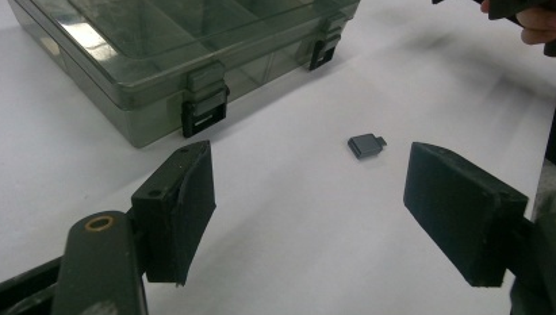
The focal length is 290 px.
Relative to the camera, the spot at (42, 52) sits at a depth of 17.7 centimetres.
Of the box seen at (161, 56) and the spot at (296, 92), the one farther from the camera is the spot at (296, 92).
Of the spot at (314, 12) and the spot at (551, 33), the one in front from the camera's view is the spot at (314, 12).
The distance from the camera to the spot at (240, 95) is 19.4 centimetres.
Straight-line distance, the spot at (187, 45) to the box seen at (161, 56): 1.5 centimetres.
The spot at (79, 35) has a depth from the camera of 12.8 centimetres.
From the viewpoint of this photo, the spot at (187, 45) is 14.3 centimetres away.
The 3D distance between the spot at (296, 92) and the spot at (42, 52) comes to 16.2 centimetres.
